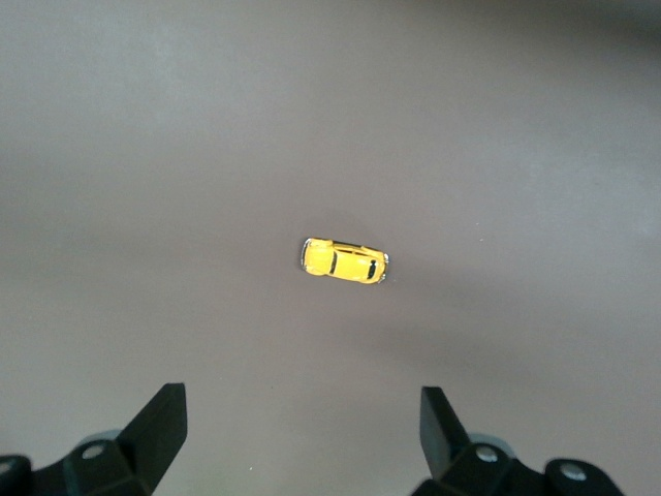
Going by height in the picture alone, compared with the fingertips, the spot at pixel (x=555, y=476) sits lower.
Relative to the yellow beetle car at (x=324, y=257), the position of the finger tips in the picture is lower.
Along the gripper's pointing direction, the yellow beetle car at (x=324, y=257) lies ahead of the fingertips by 35 cm.
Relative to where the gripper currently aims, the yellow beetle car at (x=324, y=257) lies 0 cm right and 1 cm up.
